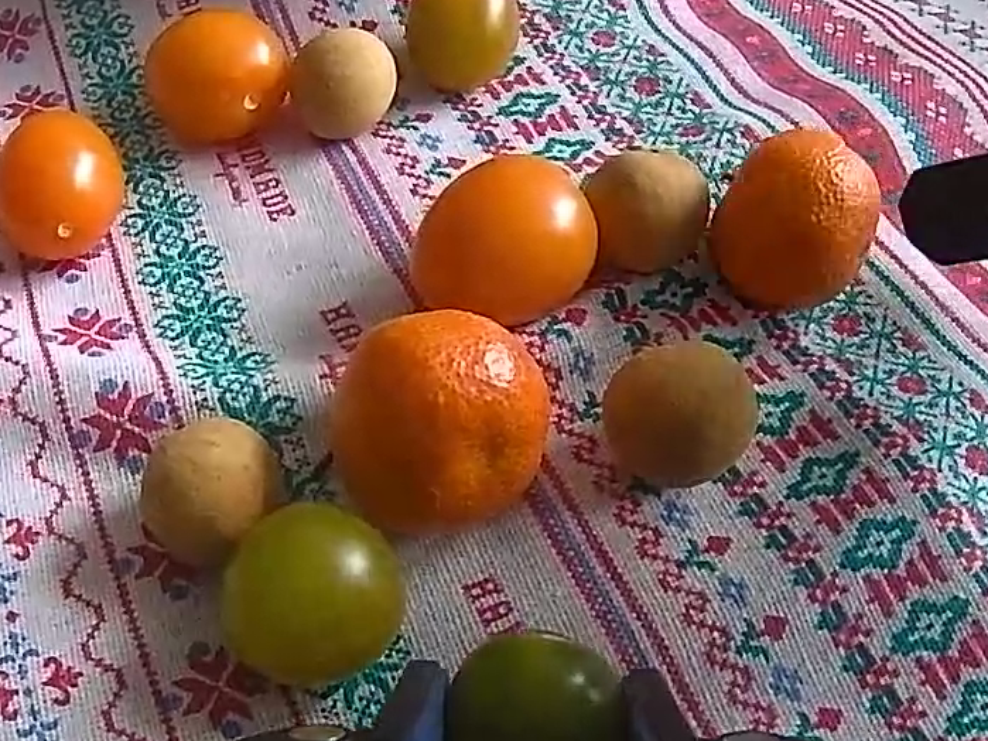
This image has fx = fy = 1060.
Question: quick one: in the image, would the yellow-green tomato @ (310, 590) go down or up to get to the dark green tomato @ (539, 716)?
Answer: Down

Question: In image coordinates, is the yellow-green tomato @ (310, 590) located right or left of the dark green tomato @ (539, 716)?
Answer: Left

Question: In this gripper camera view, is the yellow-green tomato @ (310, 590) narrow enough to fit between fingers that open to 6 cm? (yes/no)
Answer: Yes

